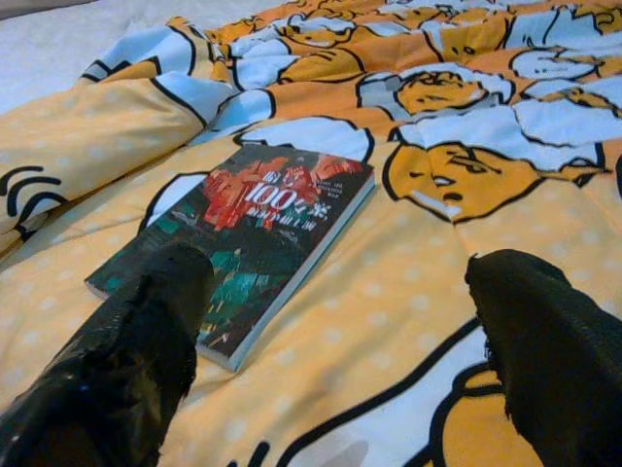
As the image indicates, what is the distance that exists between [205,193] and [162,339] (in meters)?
0.280

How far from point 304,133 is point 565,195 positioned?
24.3 cm

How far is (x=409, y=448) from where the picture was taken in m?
0.180

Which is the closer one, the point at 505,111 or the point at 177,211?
the point at 177,211

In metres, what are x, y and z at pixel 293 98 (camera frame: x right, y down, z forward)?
(-0.021, -0.164, 0.492)

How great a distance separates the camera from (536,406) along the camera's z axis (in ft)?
0.246

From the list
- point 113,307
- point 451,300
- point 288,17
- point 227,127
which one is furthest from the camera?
point 288,17

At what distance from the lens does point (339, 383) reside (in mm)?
206

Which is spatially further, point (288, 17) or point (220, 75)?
point (288, 17)

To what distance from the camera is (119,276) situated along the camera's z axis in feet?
0.906

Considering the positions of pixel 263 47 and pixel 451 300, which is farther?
pixel 263 47

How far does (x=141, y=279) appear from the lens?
78 mm

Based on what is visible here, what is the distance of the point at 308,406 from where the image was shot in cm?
19.9

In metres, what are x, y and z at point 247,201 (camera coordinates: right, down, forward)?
(-0.052, -0.024, 0.325)

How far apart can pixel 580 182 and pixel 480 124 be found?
0.122m

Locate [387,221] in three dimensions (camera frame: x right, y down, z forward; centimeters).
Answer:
(5.8, -0.7, 29.9)

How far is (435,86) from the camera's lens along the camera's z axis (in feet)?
1.658

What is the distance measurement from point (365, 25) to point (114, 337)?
0.770 meters

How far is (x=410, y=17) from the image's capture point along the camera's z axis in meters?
0.790

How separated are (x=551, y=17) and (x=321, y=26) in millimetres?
388

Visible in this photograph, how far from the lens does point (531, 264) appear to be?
0.087 meters

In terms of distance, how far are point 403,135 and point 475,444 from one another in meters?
0.291

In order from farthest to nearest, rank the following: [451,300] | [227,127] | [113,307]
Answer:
[227,127]
[451,300]
[113,307]
